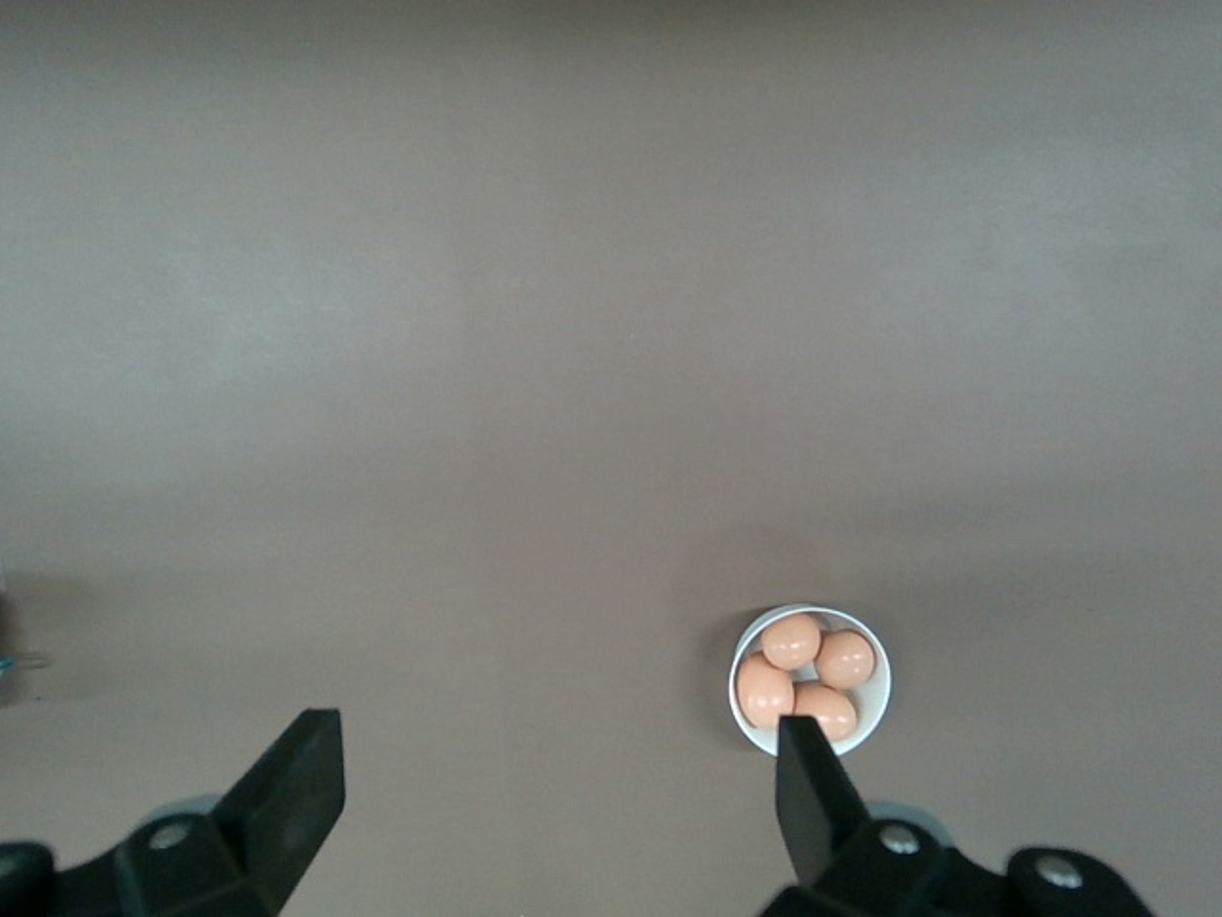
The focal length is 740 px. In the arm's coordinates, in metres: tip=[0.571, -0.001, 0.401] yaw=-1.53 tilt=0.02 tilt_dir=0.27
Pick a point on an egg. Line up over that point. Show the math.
Egg: at (766, 688)
Going straight down, the gripper lands at: (599, 487)
Offset right in the image: about 0.121 m
Offset up in the image: about -0.144 m
Image right, in the arm's axes = (cos(yaw), sin(yaw)) = (cos(-1.53), sin(-1.53)) = (0.041, -0.999)
Image up, in the arm's axes = (-sin(yaw), cos(yaw)) = (0.999, 0.041)
Move = offset right * image right + offset up * image up = 0.121 * (0.041, -0.999) + (-0.144) * (0.999, 0.041) = (-0.139, -0.127) m
Goal = tip + move = (0.571, -0.001) + (-0.139, -0.127) = (0.432, -0.128) m
Length of the move = sqrt((-0.139)^2 + (-0.127)^2) = 0.188 m
Lined up already (within 0.02 m)? 0.188 >= 0.02, so no
